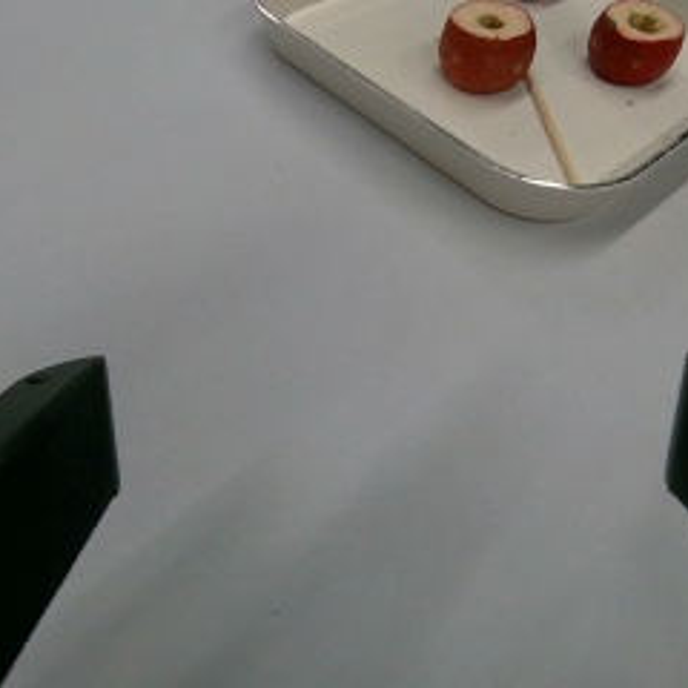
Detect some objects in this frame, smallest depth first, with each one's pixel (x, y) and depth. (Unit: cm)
1. red cored apple: [485, 47], 19.3 cm
2. red cored apple: [629, 44], 20.3 cm
3. wooden stick: [537, 96], 20.9 cm

